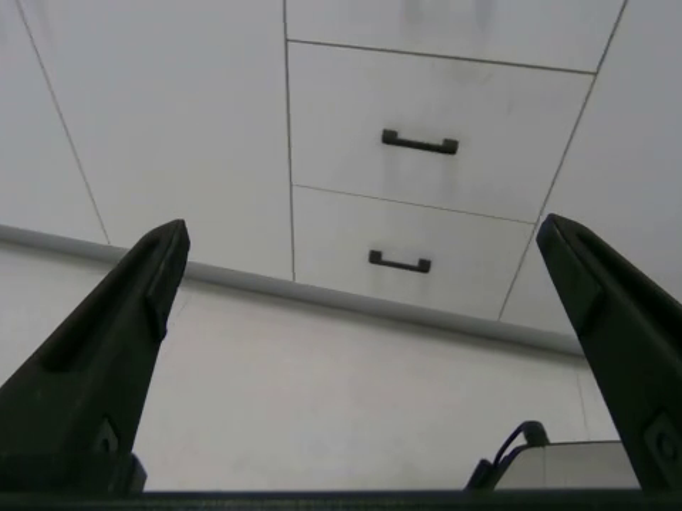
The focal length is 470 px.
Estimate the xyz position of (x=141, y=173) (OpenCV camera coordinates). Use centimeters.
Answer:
(-32.7, -13.3, 76.2)

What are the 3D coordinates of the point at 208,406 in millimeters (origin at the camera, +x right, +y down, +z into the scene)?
(-224, 256, 779)

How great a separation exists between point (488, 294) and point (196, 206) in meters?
0.508

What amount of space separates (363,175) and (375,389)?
37.6cm

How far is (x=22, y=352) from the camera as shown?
0.830 metres

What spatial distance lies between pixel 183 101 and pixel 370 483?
636 mm

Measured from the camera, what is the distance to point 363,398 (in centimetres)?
80.3

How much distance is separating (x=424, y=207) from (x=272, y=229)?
255 millimetres

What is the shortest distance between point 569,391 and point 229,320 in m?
0.633

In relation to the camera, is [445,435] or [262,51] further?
[445,435]

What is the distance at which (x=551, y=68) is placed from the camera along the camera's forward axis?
21.50 inches

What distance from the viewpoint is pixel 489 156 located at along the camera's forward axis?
2.064ft

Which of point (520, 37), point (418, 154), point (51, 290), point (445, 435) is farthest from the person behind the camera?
point (51, 290)

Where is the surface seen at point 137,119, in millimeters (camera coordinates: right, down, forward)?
(-307, -204, 701)

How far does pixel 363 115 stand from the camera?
62.8cm

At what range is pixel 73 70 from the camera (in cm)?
67.1

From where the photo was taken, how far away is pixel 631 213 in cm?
63.7

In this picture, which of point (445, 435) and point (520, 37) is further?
point (445, 435)

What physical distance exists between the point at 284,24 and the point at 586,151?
41.0 centimetres

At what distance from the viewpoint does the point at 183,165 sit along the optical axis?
2.408ft

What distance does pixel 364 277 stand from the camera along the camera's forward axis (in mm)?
810

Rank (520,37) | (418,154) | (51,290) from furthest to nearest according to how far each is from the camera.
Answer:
(51,290)
(418,154)
(520,37)
